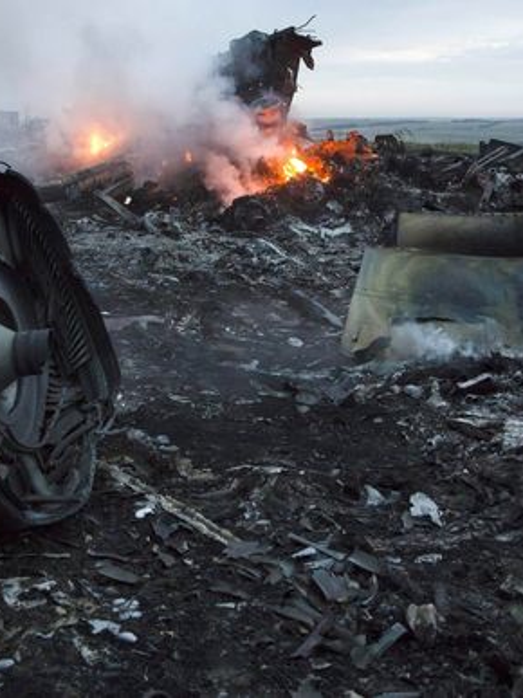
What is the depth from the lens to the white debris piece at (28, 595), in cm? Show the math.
Edge pixels: (0, 584), (56, 584)
Actual size across the view ≈ 21.6 cm
Size in the image = 56 - 0 = 56 px
Focal length ≈ 750 px
Distance = focal length × actual size / size in the image = 750 × 21.6 / 56 = 289.3 cm
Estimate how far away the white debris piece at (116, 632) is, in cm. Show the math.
Edge pixels: (87, 624), (137, 636)
Actual size across the view ≈ 18.8 cm
Size in the image = √((137 - 87)² + (636 - 624)²) = 51 px
Distance = focal length × actual size / size in the image = 750 × 18.8 / 51 = 276.5 cm
